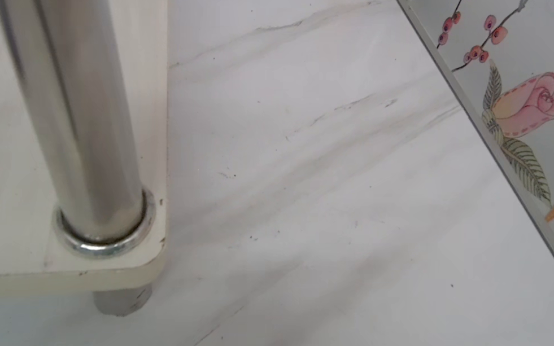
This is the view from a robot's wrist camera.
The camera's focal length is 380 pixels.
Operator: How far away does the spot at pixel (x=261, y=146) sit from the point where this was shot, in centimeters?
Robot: 24.9 cm
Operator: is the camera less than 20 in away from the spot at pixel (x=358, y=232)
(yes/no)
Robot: Yes
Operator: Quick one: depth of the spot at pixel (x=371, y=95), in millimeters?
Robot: 309 mm
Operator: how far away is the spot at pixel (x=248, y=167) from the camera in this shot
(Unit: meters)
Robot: 0.237 m
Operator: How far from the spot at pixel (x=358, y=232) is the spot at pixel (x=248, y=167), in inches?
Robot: 3.0 in
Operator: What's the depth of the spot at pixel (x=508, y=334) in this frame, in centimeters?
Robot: 21.9 cm
